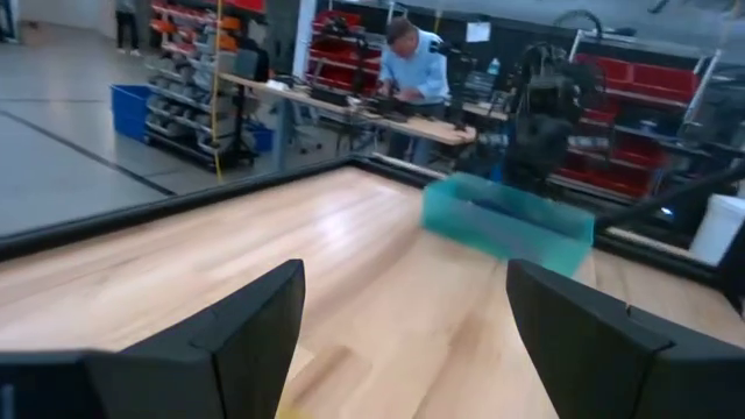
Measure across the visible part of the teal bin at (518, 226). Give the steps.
Real span ~ 24.3 cm
Edges: (424, 197), (589, 249)
Span in pixels = sqrt((589 - 424)**2 + (249 - 197)**2) = 173 px
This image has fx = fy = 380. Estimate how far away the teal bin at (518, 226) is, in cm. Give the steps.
Distance = focal length * real span / span in pixels = 380 * 24.3 / 173 = 53.4 cm
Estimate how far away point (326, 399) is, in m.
0.289
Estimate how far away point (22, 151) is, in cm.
267.7
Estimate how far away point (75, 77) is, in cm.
421.0
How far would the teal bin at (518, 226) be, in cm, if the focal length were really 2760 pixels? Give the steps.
Distance = focal length * real span / span in pixels = 2760 * 24.3 / 173 = 387.7 cm
